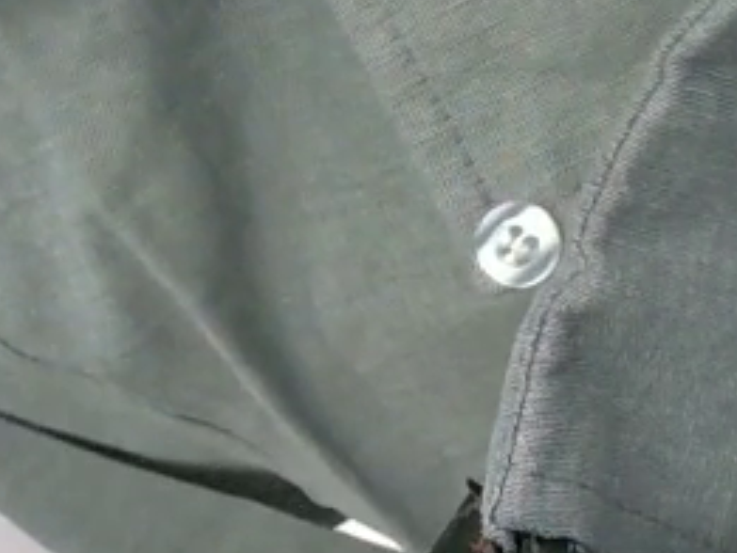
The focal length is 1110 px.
What's the range from the camera to the spot at pixel <724, 359>? Measure in meters. No need to be exact.
Answer: 0.14 m.
What's the range from the camera to the spot at pixel <498, 526>? Measure in meters. No need to be exact.
Answer: 0.13 m.
What's the range from the camera to the spot at pixel <201, 21>? Measure in meters. No need to be exact.
Answer: 0.18 m.
What's the range from the camera to the spot at pixel <645, 303>? Measure in meters. No need to be exact.
Answer: 0.13 m.
